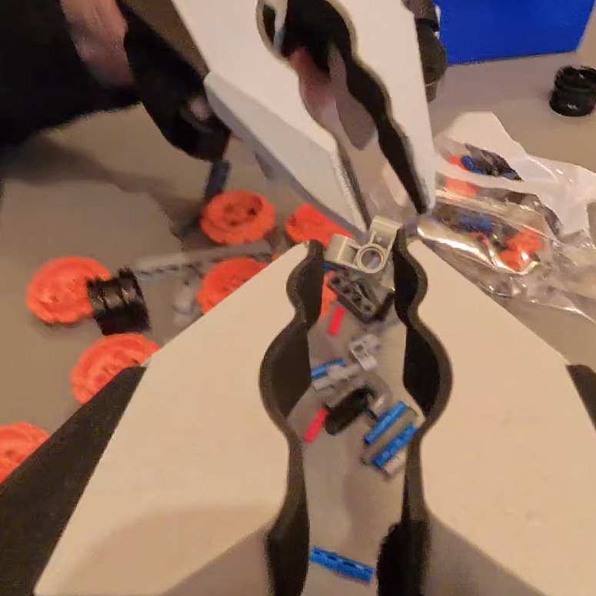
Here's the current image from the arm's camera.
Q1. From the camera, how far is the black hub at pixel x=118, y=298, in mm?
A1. 293

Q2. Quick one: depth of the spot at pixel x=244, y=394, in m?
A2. 0.090

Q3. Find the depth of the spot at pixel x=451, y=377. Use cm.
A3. 9.0

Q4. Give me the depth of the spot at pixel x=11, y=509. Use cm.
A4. 7.5

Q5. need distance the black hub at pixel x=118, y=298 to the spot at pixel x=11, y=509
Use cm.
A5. 22.4

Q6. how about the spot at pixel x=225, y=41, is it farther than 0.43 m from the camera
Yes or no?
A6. no

